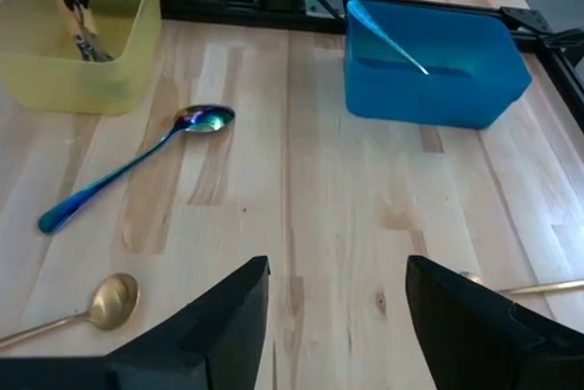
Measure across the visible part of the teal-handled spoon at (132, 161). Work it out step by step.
Physical size ≈ 19.0 cm
Edge pixels: (38, 220), (223, 106)
Apparent size = √((223 − 38)² + (220 − 106)²) = 217 px
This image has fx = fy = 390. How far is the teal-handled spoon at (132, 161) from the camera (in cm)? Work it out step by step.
Distance = focal length × physical size ÷ apparent size = 390 × 19.0 ÷ 217 = 34.1 cm
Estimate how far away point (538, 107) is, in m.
0.469
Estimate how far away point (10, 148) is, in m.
0.343
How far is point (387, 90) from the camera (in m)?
0.387
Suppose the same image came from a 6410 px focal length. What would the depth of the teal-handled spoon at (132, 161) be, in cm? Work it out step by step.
Distance = focal length × physical size ÷ apparent size = 6410 × 19.0 ÷ 217 = 561.2 cm
